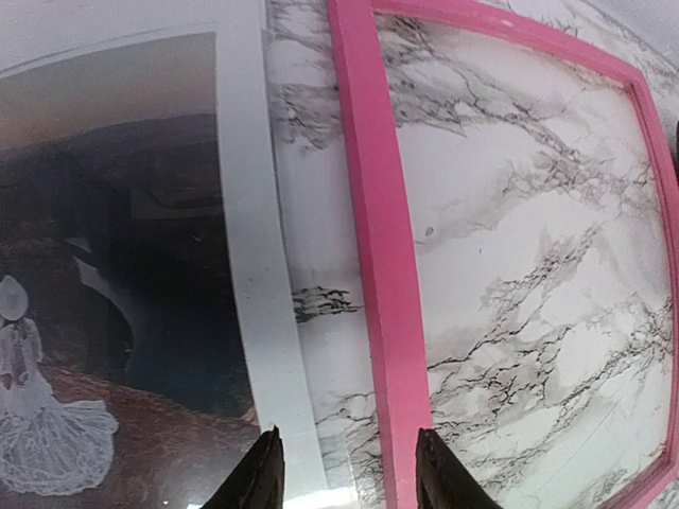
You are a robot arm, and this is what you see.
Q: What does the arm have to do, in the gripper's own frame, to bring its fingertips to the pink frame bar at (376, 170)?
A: Right by 0.5 in / up by 2.3 in / forward by 4.2 in
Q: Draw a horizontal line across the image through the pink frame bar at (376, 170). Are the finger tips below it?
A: Yes
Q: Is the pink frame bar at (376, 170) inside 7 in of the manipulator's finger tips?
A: Yes
